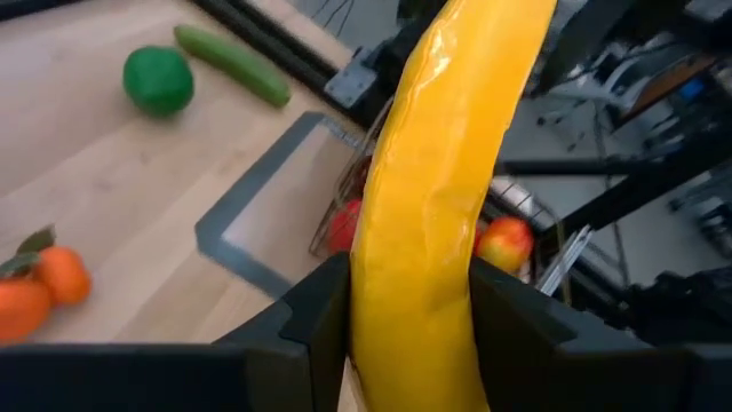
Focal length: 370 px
The lateral offset of the green ball-shaped fruit from the gripper fingertips is 22.5 cm left.
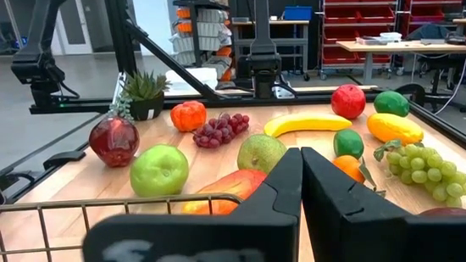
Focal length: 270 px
The lateral offset of the orange fruit from the gripper fingertips is 10.0 cm right.
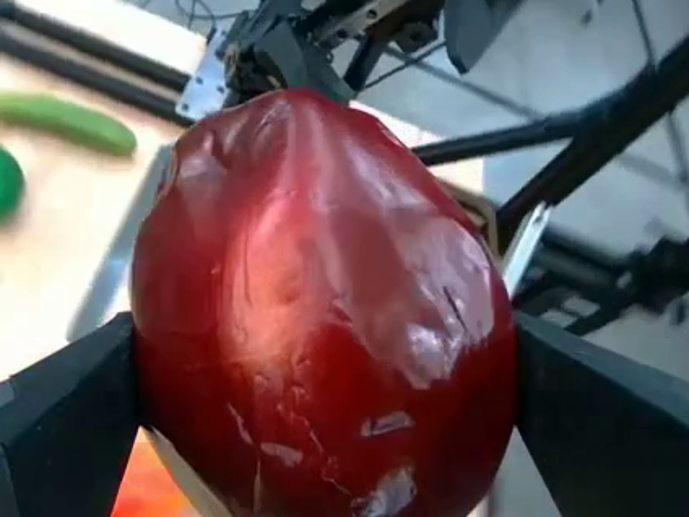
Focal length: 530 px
The lateral offset of the dark red apple from the gripper fingertips is 0.3 cm left.
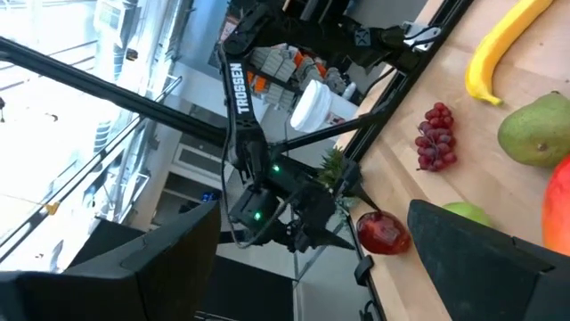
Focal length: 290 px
The lateral offset of the dark red apple from the gripper fingertips is 15.4 cm right.
